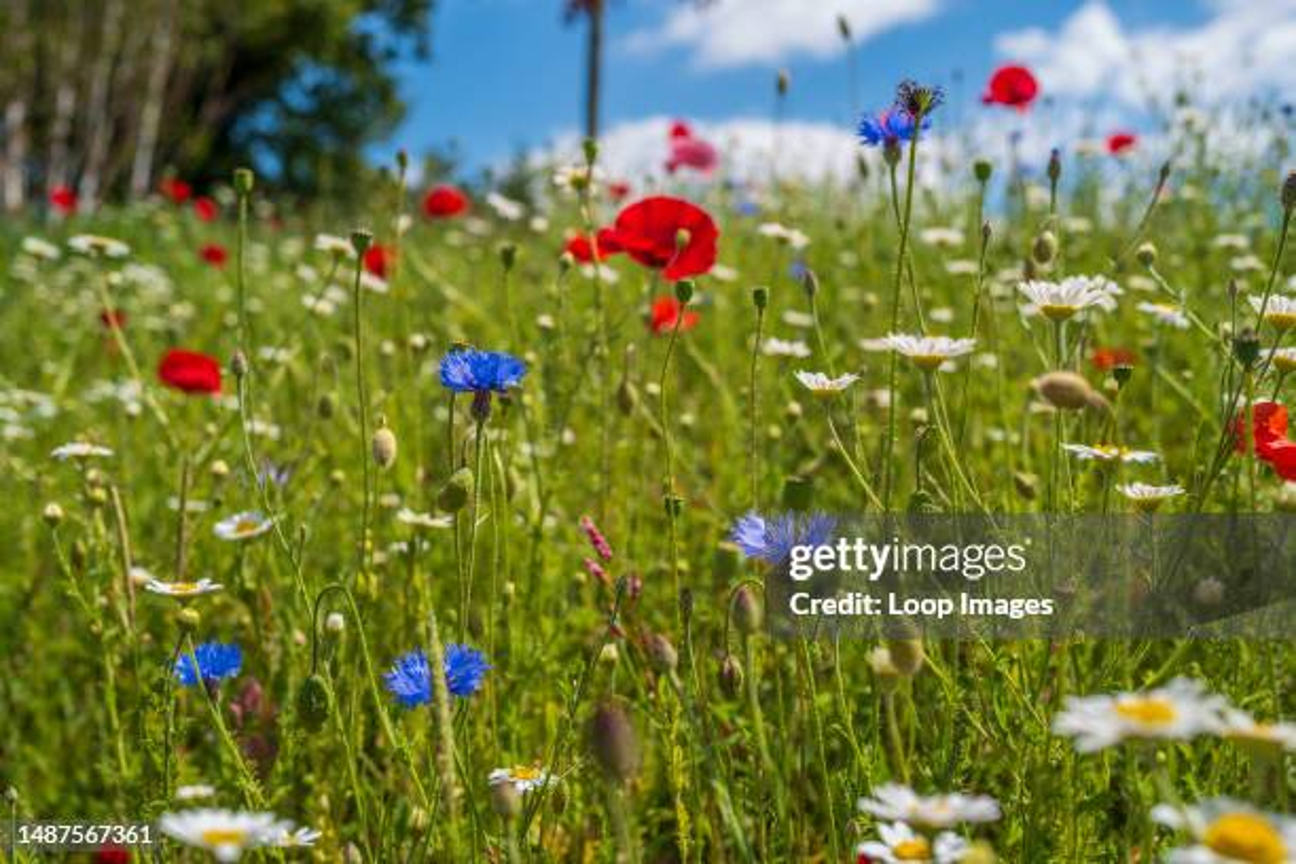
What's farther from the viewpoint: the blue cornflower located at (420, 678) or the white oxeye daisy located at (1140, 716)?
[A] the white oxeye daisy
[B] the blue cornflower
B
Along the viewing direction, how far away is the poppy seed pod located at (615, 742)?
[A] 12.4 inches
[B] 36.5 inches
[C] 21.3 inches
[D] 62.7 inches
C
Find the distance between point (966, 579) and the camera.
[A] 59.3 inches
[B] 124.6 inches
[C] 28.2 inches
C
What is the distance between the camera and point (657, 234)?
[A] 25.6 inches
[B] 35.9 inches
B
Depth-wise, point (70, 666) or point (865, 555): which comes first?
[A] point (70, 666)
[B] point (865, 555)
B
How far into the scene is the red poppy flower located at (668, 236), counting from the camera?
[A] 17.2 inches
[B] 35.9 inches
B
